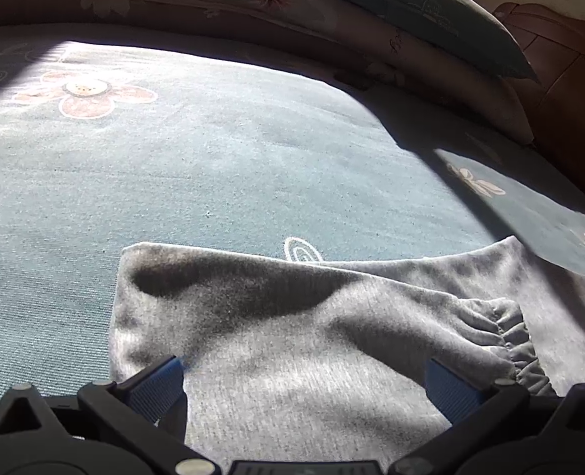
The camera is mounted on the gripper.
Of pixel (x=406, y=282) and pixel (x=491, y=337), the one sitting further away is pixel (x=406, y=282).
The Euclidean distance from pixel (x=202, y=280) to pixel (x=491, y=337) measures 0.169 m.
Pixel (x=151, y=296) lies at roughly 0.163 m from the camera.
The direct distance between pixel (x=406, y=282) and pixel (x=583, y=280) works out to 0.298 m.
The camera sees pixel (x=309, y=168) at a depth of 0.351 m.
